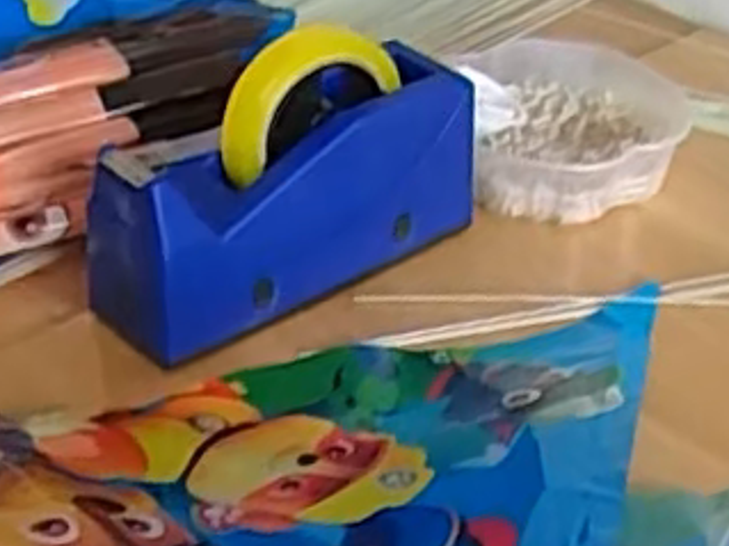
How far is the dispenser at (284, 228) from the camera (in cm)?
64.9
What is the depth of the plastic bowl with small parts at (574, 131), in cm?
80.1
